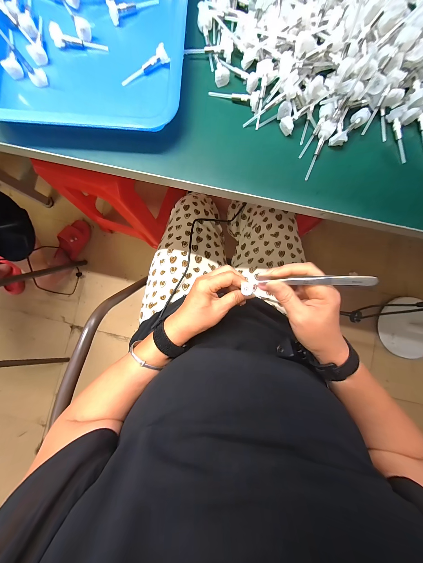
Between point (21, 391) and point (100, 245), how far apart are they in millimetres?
923

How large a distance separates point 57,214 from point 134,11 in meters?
1.059

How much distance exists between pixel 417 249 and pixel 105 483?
1330 millimetres

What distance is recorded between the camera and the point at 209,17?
9.86 inches

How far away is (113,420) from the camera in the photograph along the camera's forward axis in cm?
25.8

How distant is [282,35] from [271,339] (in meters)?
0.391

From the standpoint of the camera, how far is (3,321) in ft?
3.168

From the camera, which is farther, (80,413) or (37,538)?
(80,413)

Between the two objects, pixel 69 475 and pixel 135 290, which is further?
pixel 135 290

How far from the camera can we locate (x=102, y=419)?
0.831 feet

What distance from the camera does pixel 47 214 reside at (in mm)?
991

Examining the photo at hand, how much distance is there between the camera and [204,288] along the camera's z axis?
262 millimetres

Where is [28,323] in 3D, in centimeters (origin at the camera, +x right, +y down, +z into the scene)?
(-98.3, 22.4, 102.3)

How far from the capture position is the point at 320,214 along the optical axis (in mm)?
254

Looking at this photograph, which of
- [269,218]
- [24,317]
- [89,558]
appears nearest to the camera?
[89,558]

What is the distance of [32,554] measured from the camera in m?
0.131

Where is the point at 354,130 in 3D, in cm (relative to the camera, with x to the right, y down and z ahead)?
(18.9, -19.9, 25.1)

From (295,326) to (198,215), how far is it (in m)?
0.377

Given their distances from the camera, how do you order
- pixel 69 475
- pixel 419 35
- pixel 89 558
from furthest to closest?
1. pixel 419 35
2. pixel 69 475
3. pixel 89 558

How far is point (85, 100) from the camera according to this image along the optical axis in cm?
26.3

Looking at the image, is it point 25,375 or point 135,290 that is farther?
point 25,375

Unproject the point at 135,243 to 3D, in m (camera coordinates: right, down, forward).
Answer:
(-0.382, -0.192, 0.965)

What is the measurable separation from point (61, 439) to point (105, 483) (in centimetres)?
12.4
